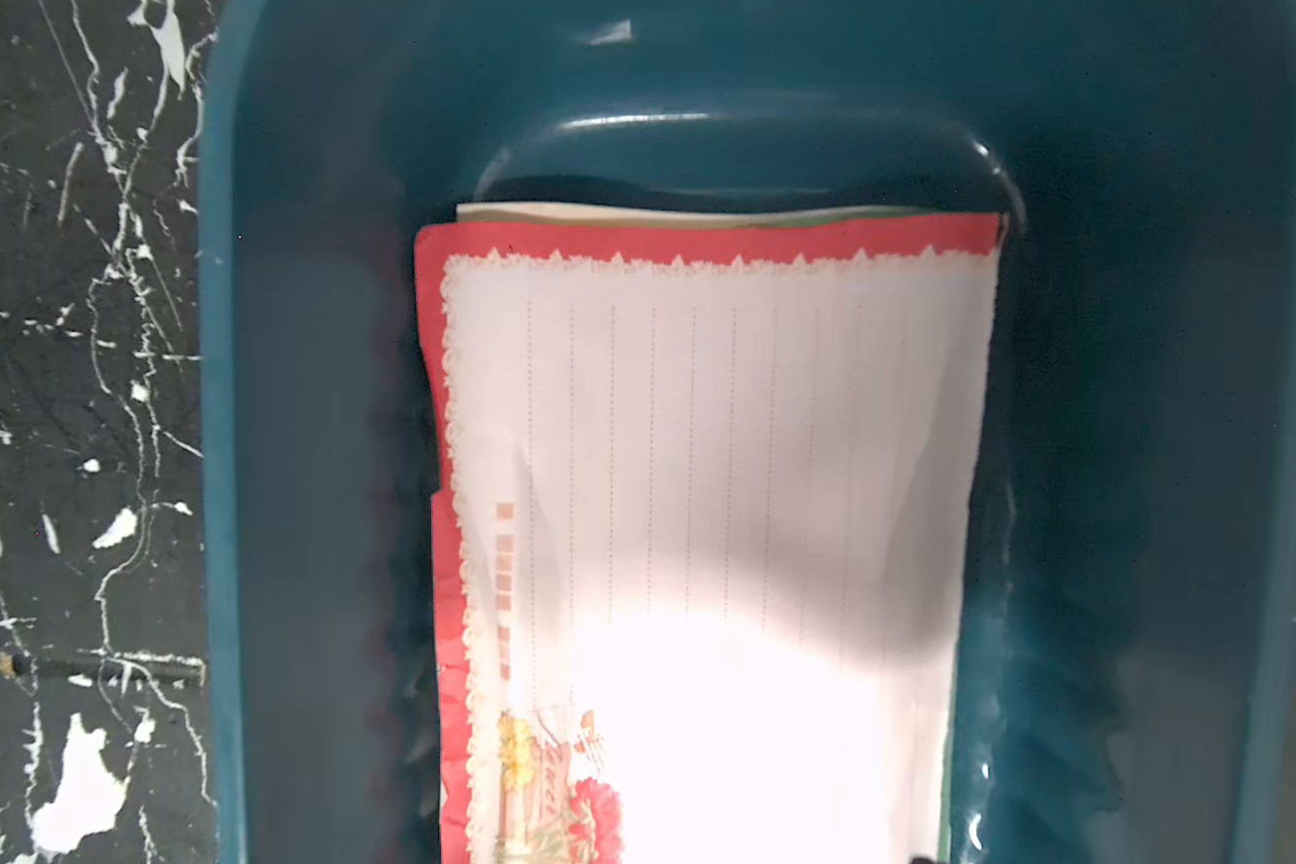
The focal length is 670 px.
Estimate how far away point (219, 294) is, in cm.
10.4
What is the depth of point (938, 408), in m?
0.142
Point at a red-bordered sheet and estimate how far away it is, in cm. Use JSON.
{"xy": [710, 535], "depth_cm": 15.0}
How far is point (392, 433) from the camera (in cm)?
14.3
